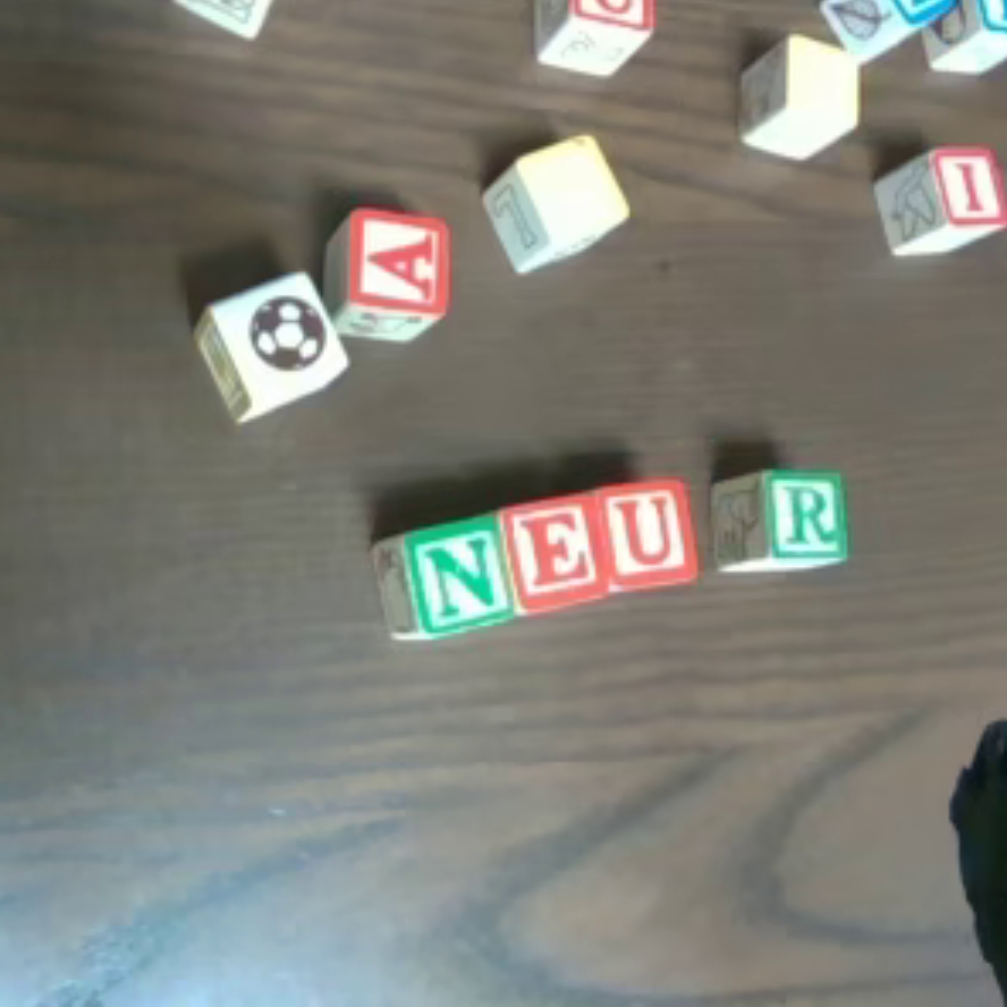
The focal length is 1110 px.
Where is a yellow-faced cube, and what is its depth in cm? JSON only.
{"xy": [801, 83], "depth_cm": 38.4}
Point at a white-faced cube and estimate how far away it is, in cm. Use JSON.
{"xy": [984, 32], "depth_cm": 42.4}
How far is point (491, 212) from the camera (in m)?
0.365
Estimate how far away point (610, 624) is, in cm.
35.0
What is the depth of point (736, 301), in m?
0.393
